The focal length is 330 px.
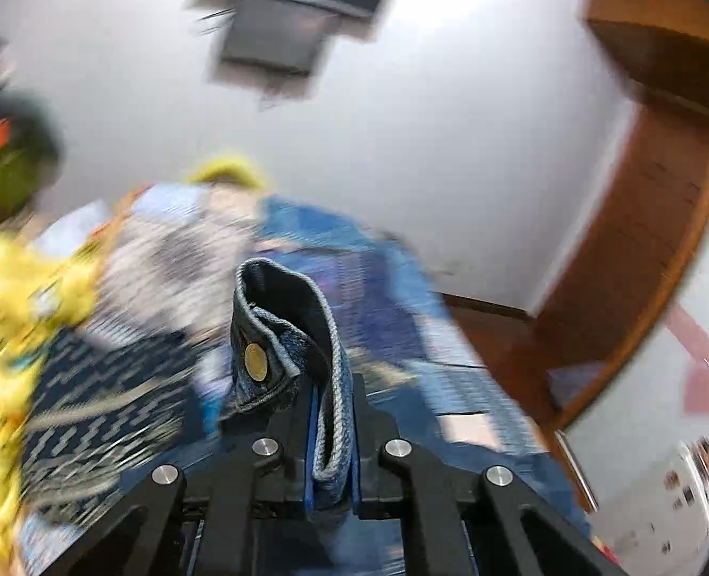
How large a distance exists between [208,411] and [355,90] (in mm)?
1253

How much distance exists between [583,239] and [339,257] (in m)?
1.971

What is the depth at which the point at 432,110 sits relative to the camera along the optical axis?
1.258m

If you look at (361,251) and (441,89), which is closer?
(361,251)

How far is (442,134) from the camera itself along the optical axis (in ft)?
4.389

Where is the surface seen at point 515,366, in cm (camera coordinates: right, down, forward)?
(91.2, 43.0, 165.5)

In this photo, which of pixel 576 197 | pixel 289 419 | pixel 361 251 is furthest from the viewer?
pixel 576 197

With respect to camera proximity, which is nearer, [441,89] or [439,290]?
[441,89]

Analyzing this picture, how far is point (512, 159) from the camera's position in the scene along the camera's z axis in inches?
58.23

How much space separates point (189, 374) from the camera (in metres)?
0.373

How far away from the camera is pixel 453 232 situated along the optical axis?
1.676 m

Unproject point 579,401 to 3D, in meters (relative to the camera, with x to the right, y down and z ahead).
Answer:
(0.946, 0.454, 1.068)

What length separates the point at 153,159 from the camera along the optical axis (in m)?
1.087

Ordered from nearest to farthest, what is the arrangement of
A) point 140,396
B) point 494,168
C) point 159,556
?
point 159,556 → point 140,396 → point 494,168

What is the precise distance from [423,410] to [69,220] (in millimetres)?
884

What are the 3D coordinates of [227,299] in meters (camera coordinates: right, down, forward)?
(-0.208, 0.018, 0.510)

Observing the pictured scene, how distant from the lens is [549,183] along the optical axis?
1615 millimetres

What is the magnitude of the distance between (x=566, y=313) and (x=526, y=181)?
91.7 cm

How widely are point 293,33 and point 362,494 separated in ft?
4.250

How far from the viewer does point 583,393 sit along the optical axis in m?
1.066

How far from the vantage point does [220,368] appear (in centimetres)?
42.3

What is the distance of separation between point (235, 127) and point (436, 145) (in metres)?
0.869

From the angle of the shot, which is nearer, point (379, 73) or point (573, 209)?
point (379, 73)
